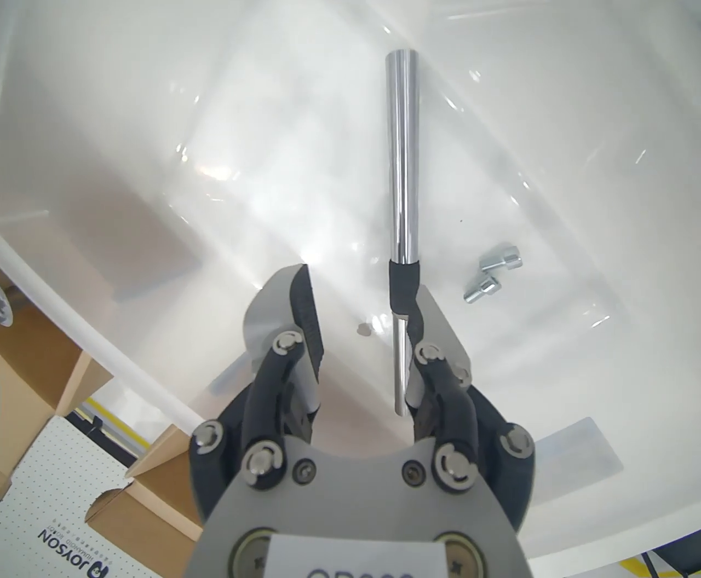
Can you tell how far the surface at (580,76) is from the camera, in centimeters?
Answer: It's roughly 11.5 centimeters from the lens.
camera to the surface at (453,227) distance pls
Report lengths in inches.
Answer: Maybe 6.1 inches.
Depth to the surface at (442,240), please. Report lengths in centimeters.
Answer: 16.0 centimeters, roughly.
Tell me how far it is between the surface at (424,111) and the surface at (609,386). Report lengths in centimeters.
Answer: I get 22.3 centimeters.
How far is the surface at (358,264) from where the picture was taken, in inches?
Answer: Around 6.9 inches.
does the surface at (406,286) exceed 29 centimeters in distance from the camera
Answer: no
